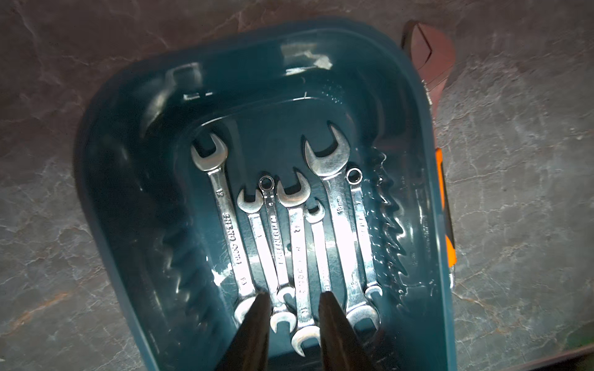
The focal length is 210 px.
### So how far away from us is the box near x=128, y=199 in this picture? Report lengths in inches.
4.3 in.

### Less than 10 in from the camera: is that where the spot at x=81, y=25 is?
Yes.

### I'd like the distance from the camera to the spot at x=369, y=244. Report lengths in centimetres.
17.7 cm.

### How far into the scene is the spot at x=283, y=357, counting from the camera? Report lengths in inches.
7.4 in.

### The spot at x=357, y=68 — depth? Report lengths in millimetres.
114 mm.

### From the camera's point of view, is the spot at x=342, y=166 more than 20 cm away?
No.

